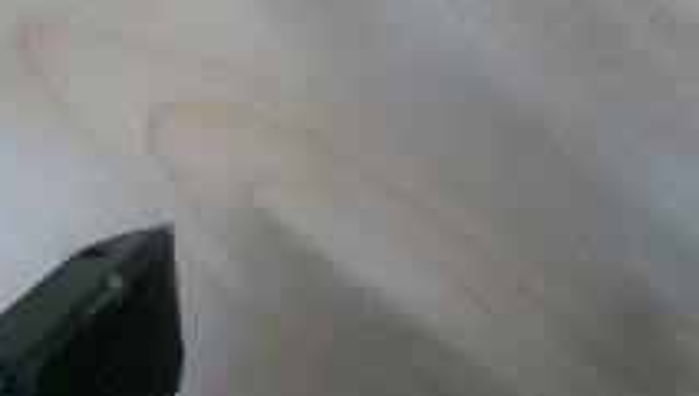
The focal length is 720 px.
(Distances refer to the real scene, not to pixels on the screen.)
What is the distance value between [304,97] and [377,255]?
0.099ft

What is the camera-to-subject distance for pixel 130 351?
0.269 ft

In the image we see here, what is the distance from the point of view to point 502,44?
0.124m

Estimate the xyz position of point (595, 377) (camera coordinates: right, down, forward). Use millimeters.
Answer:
(40, 29, 113)

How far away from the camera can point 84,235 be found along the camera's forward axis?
0.125m

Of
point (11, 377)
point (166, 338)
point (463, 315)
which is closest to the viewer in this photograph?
point (11, 377)

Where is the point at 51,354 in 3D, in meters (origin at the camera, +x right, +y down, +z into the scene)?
(-0.027, 0.014, 0.066)

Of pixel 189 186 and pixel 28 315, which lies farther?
pixel 189 186

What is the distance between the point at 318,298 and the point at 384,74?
4.0 centimetres

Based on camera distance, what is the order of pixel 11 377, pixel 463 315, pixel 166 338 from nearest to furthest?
pixel 11 377, pixel 166 338, pixel 463 315

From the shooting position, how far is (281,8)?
0.421 ft

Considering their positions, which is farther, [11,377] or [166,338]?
[166,338]

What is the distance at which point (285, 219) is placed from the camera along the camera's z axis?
0.122 metres

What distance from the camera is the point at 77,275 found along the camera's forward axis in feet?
0.264

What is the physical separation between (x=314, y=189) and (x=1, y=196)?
54mm

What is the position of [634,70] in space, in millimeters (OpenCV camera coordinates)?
(49, -22, 120)

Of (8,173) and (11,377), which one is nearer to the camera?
(11,377)

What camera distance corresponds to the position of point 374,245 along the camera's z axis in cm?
12.0

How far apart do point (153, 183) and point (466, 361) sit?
61 millimetres

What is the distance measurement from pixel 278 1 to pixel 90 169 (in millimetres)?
44

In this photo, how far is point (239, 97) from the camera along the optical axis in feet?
0.415

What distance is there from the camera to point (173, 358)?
0.094 meters

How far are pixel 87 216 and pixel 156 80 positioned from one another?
2.6 centimetres
